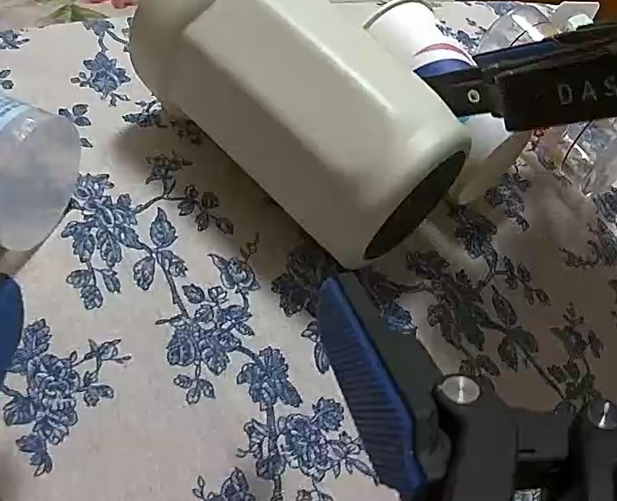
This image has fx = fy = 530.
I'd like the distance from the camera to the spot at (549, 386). about 0.197 metres
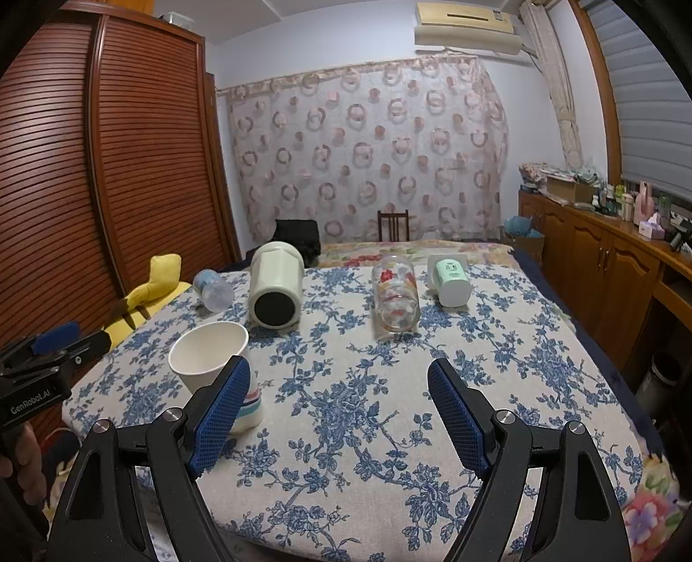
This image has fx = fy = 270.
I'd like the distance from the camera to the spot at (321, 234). about 2.271 metres
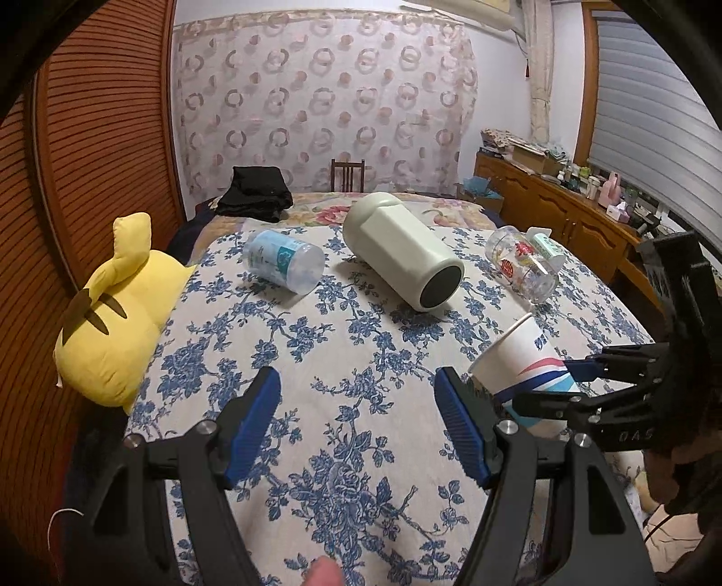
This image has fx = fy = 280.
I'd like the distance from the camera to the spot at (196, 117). about 1.422 metres
